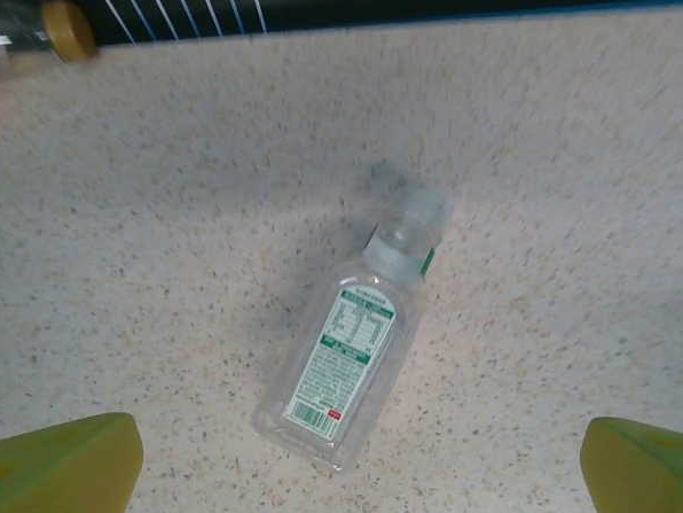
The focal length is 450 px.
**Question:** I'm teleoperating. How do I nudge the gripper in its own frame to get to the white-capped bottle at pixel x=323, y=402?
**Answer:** 17 mm left / 80 mm down / 96 mm forward.

